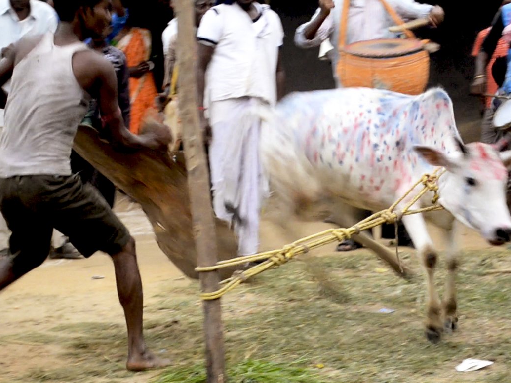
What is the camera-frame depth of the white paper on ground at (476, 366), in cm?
423.0
